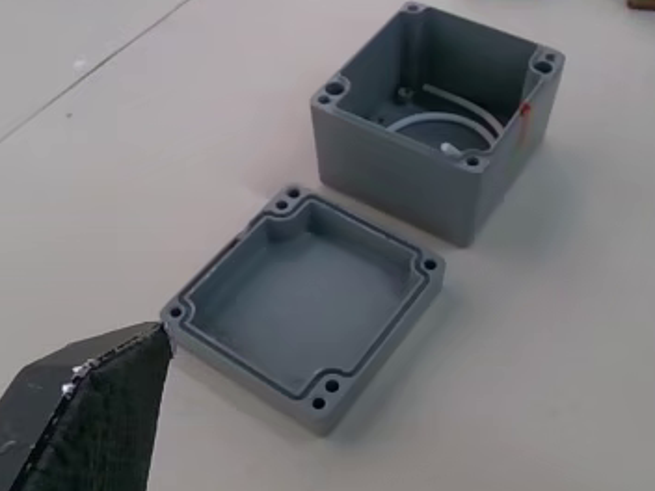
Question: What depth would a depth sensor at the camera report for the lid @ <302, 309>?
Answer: Approx. 26.7 cm.

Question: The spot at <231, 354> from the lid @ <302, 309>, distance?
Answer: Approx. 3.5 cm.

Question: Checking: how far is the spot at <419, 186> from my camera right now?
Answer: Approx. 27.5 cm.

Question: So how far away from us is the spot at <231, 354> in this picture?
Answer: Approx. 24.3 cm.

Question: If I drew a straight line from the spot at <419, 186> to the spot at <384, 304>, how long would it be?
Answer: Approx. 4.6 cm.

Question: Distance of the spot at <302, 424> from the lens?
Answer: Approx. 24.0 cm.

